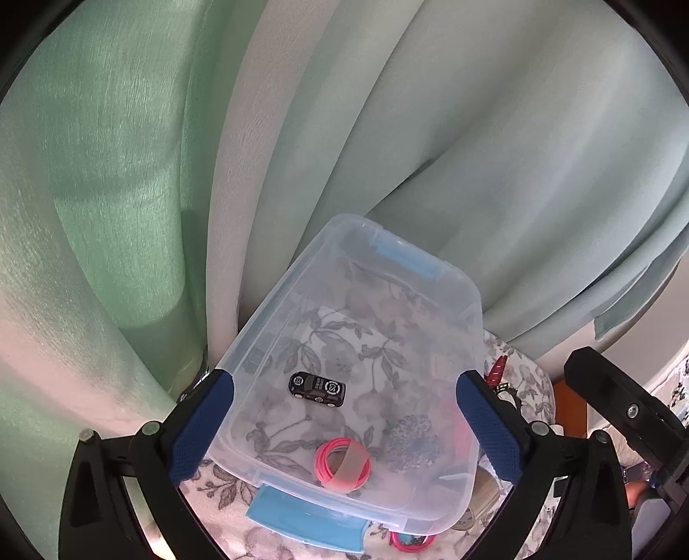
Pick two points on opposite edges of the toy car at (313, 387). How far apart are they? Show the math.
True span ≈ 7.1 cm
Opposite edges: (288, 380), (344, 397)
Span in pixels = √((344 − 288)² + (397 − 380)²) = 59 px
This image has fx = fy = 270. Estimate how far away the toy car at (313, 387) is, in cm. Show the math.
Distance = focal length × true span ÷ span in pixels = 270 × 7.1 ÷ 59 = 32.5 cm
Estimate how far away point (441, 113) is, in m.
0.229
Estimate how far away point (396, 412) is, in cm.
33.6
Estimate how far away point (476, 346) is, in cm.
25.8
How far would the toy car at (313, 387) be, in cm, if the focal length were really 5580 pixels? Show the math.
Distance = focal length × true span ÷ span in pixels = 5580 × 7.1 ÷ 59 = 671.5 cm
